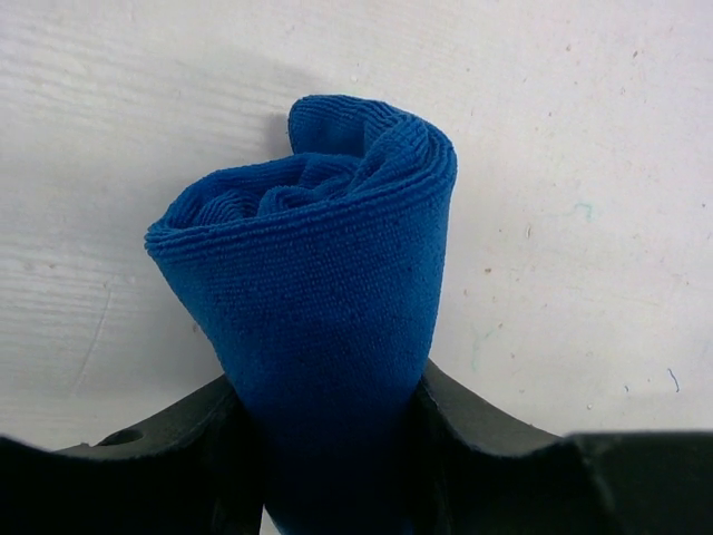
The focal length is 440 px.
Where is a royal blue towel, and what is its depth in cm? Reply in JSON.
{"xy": [303, 259], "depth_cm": 7.5}
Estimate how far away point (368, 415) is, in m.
0.093
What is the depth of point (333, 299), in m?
0.080
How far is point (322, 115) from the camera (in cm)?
13.1
